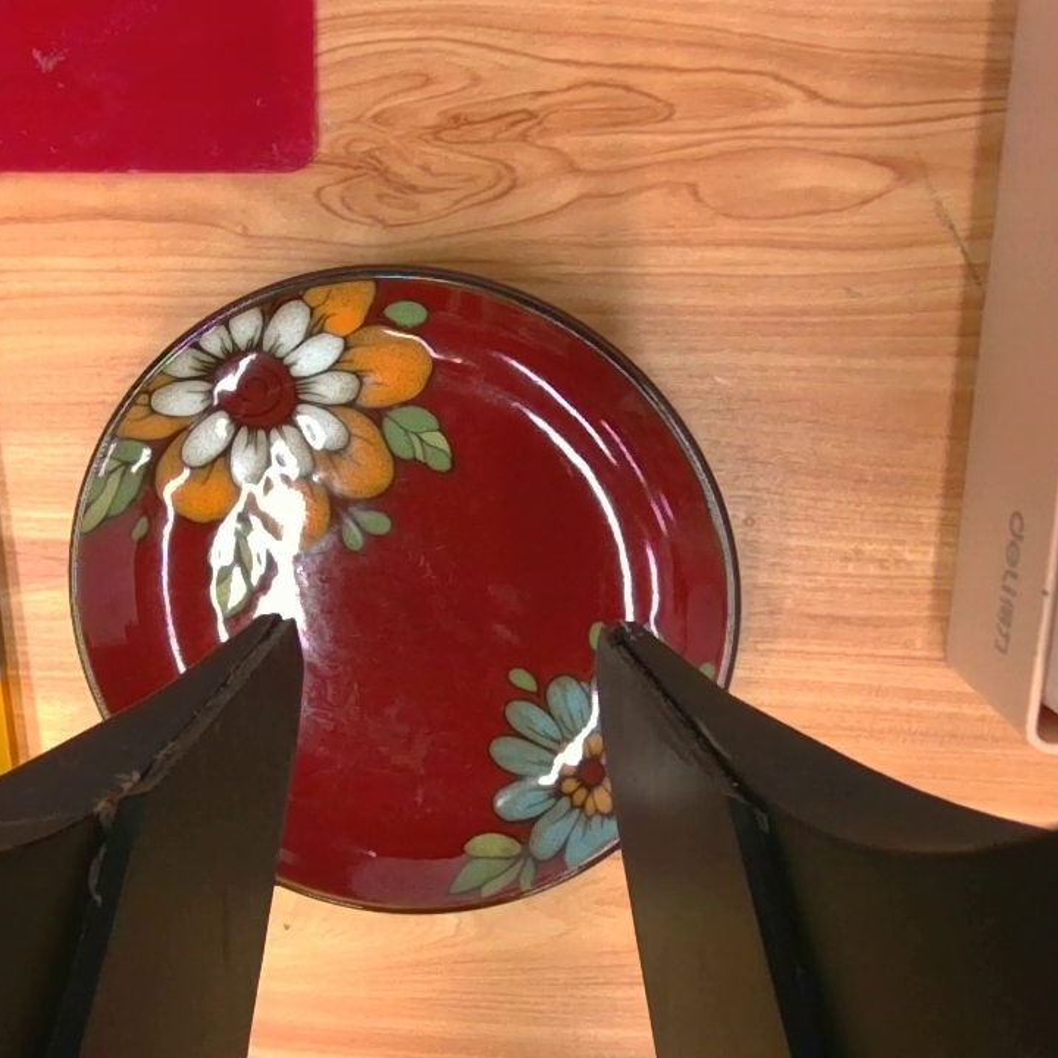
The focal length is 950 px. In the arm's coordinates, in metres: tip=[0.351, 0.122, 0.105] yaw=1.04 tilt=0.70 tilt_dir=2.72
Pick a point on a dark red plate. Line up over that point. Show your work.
Dark red plate: at (470, 487)
Where the gripper would land: (478, 536)
Offset right in the picture ≈ -0.001 m
Offset up in the picture ≈ 0.012 m
Picture right, in the arm's axes = (cos(yaw), sin(yaw)) = (cos(1.04), sin(1.04)) = (0.506, 0.862)
Picture up, in the arm's axes = (-sin(yaw), cos(yaw)) = (-0.862, 0.506)
Move = offset right × picture right + offset up × picture up = -0.001 × (0.506, 0.862) + 0.012 × (-0.862, 0.506) = (-0.011, 0.005) m
Goal = tip + move = (0.351, 0.122) + (-0.011, 0.005) = (0.340, 0.127) m
Distance to move = √((-0.011)² + 0.005²) = 0.012 m
Already lined up (within 0.02 m)? 0.012 < 0.02, so yes
